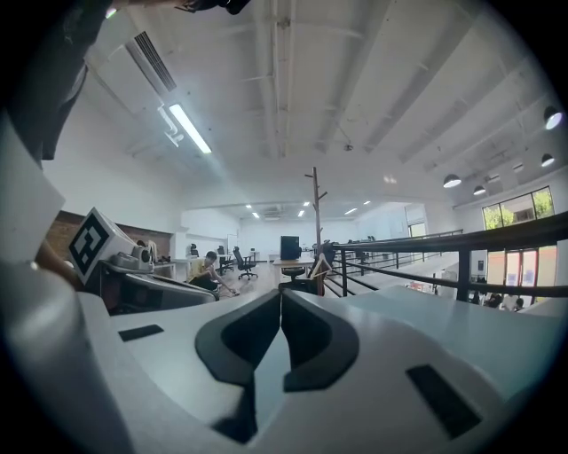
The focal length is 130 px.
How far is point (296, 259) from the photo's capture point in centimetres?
274.9

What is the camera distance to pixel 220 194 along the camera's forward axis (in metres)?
3.47

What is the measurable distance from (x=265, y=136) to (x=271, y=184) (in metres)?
1.22

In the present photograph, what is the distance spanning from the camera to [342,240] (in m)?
4.63

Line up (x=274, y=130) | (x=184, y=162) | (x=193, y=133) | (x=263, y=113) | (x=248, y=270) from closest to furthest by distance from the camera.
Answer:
(x=193, y=133)
(x=263, y=113)
(x=274, y=130)
(x=184, y=162)
(x=248, y=270)

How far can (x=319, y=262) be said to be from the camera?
96.2 cm

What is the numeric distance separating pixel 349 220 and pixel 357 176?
70.29 inches

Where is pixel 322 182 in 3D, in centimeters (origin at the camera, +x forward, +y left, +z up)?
(348.7, -102.7, 114.8)

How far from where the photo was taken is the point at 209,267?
241.5 cm

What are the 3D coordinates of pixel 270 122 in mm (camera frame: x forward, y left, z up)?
(2291, 289, 2023)

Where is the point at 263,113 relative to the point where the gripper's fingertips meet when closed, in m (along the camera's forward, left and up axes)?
(1.997, 0.403, 2.169)

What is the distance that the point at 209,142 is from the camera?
2.60 m

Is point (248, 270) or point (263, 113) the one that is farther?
point (248, 270)

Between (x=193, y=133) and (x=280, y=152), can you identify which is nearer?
(x=193, y=133)

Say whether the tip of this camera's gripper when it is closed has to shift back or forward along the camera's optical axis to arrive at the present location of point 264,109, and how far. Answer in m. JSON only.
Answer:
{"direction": "forward", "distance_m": 1.872}

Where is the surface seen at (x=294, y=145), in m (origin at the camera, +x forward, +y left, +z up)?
(3.140, -0.241, 2.008)

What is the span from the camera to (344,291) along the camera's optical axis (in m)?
1.58

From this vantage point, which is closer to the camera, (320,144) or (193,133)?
(193,133)

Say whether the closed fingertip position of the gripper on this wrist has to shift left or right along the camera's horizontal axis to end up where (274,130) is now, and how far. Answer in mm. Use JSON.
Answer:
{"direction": "left", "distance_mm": 207}

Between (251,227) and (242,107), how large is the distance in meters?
3.75

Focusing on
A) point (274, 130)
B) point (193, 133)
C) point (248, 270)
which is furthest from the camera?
point (248, 270)

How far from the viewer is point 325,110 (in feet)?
7.00

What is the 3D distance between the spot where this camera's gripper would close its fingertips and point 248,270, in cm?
484.5

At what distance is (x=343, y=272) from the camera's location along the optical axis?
64.77 inches

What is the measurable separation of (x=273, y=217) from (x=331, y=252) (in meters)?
3.12

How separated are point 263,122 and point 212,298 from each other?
121.89 inches

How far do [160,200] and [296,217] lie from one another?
13.647 feet
